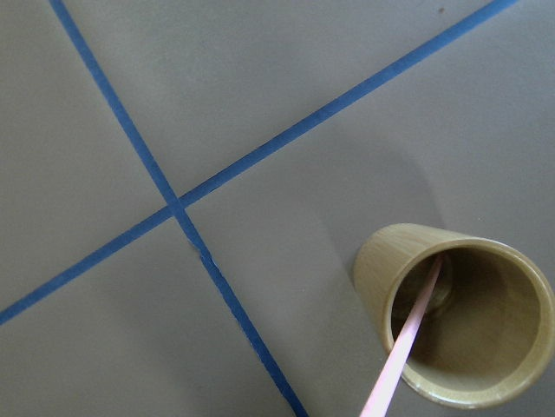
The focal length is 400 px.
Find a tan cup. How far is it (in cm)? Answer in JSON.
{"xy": [484, 343], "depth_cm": 23.3}
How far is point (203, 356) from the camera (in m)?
0.335
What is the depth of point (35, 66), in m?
0.340
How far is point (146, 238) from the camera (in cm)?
33.6
